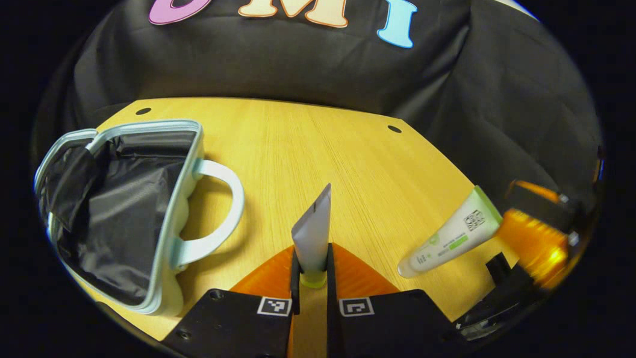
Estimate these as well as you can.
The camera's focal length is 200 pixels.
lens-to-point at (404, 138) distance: 55.9cm.
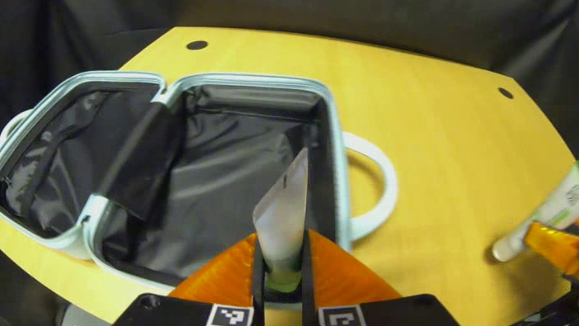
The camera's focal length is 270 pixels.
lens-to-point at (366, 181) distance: 32.6cm.
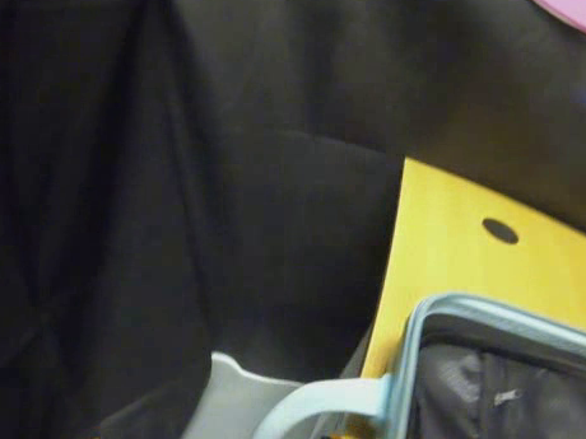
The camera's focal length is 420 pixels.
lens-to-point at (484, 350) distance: 23.0cm.
